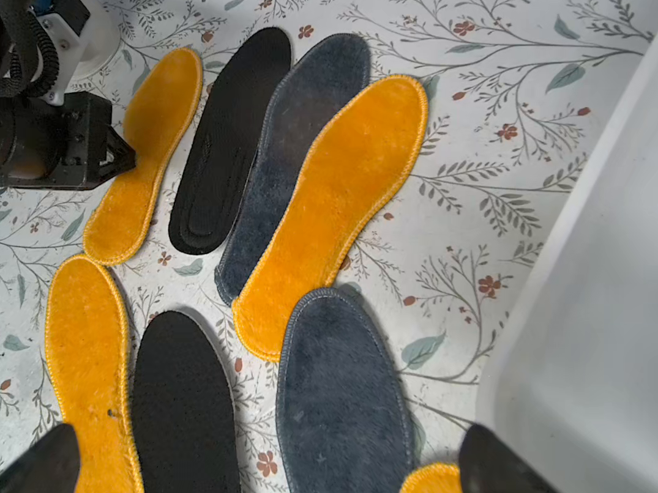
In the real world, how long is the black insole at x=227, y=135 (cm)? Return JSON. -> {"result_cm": 23.3}
